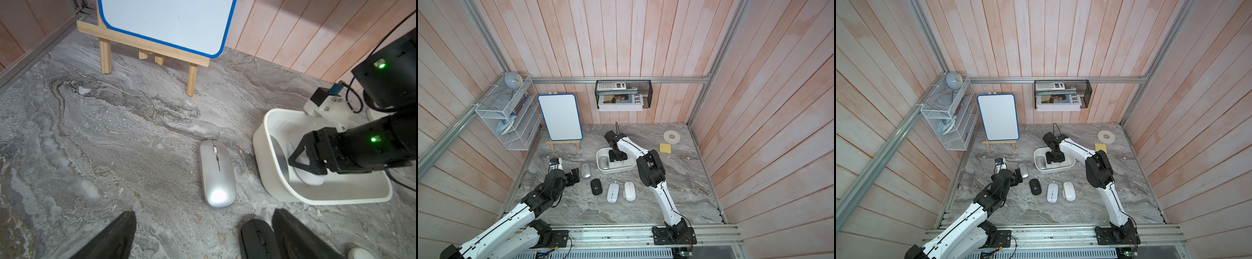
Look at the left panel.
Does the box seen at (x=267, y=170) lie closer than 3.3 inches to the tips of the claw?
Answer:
No.
